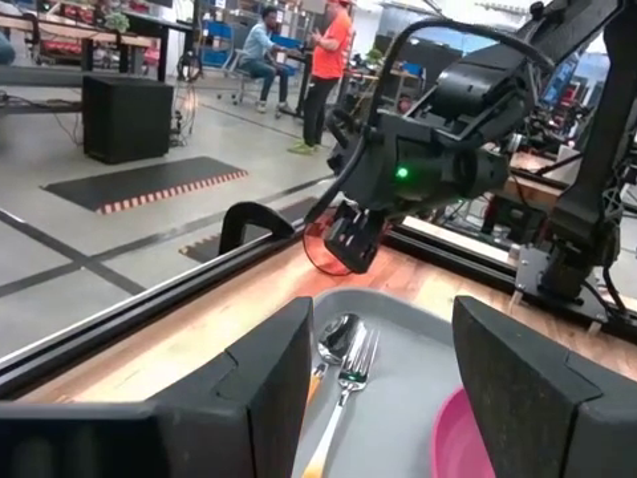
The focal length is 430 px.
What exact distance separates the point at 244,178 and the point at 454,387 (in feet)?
10.528

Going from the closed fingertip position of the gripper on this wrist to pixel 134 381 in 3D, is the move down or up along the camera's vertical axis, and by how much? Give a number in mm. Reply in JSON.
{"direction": "down", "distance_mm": 90}

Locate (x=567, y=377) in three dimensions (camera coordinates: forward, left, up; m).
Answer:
(0.063, -0.038, -0.021)

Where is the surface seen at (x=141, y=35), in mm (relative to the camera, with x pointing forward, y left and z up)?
(3673, 1465, 1694)

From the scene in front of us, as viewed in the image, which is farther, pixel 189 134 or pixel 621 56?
pixel 189 134

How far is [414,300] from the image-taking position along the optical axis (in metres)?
0.540

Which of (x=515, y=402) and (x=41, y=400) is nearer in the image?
(x=515, y=402)

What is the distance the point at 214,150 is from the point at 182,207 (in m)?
1.373

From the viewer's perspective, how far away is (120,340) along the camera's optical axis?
1.226 feet

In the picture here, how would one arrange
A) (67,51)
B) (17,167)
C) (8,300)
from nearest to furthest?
(8,300) → (17,167) → (67,51)

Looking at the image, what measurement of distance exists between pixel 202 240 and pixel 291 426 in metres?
2.392

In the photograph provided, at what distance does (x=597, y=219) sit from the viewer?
20.26 inches

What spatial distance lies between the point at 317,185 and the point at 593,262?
128.21 inches

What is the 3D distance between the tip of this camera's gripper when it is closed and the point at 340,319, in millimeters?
335

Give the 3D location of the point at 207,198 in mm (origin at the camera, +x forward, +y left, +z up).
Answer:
(2955, 739, 272)

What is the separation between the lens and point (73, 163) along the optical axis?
301.8 cm

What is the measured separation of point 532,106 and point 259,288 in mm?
333

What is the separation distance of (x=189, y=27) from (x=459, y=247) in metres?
4.113

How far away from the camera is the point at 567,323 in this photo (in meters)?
0.560

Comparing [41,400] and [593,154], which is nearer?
[41,400]

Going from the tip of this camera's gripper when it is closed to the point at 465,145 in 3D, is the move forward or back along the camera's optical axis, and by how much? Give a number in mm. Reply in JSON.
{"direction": "forward", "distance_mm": 233}

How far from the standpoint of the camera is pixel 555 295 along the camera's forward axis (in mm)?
582

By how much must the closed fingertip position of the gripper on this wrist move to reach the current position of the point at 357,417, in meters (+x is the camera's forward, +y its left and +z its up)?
(0.235, -0.014, -0.124)

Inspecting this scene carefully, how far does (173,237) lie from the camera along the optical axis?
2.372 meters

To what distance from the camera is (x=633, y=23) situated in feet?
1.376

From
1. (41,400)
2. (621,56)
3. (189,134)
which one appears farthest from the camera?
(189,134)

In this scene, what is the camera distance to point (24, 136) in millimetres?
3296
